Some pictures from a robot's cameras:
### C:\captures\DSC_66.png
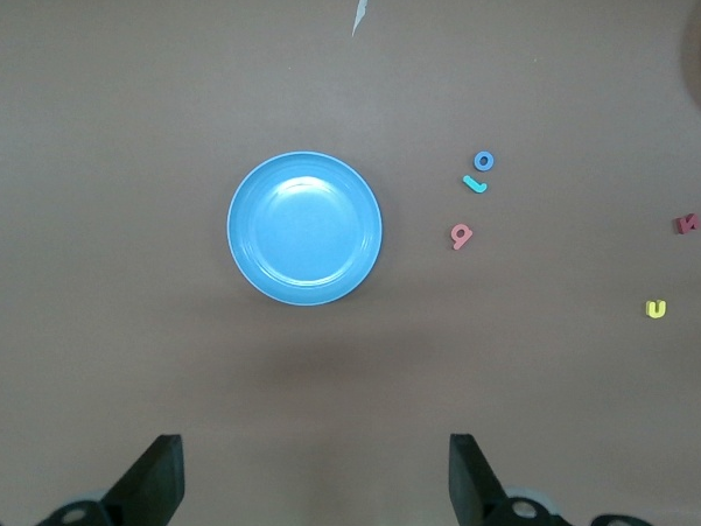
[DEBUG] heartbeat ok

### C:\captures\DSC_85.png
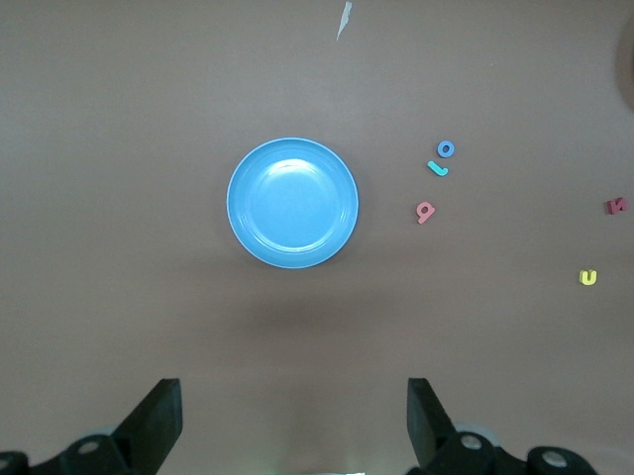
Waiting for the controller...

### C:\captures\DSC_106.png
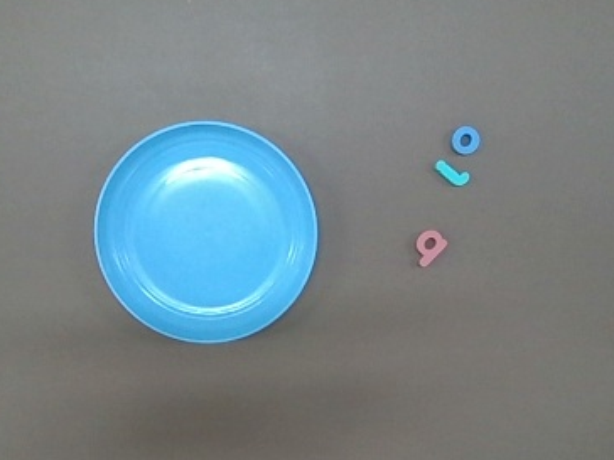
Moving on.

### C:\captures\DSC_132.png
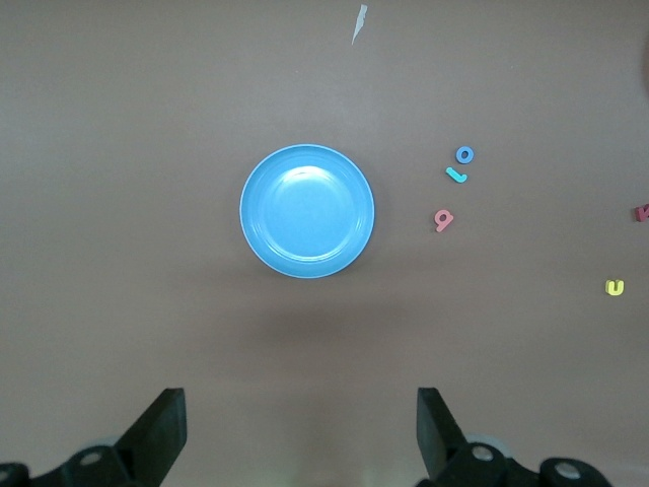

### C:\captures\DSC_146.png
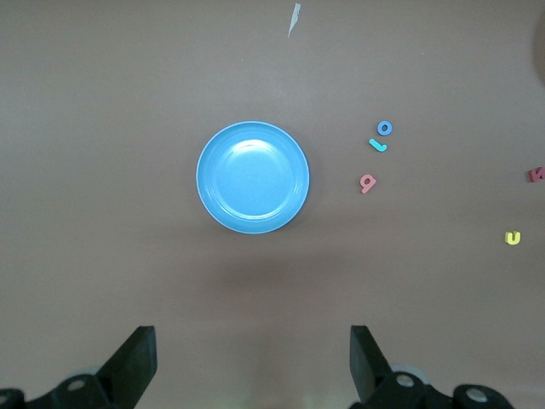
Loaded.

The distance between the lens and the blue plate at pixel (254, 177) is twenty-four inches.
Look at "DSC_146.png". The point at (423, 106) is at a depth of twenty-three inches.
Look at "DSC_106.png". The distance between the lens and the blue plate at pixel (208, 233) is twenty-four inches.
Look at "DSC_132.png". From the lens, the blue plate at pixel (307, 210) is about twenty-four inches away.
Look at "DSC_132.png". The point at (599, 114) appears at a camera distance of twenty-three inches.
